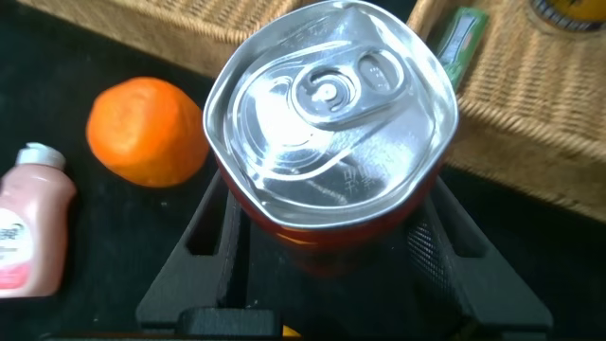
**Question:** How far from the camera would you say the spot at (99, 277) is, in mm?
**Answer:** Around 224 mm.

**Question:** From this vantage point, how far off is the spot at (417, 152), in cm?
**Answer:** Around 8.4 cm.

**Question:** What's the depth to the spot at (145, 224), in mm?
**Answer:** Around 232 mm.

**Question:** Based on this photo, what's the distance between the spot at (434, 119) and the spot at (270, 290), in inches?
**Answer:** Around 6.3 in.

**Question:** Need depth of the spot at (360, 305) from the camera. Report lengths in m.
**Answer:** Around 0.194 m.

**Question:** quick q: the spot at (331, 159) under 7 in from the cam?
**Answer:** Yes.

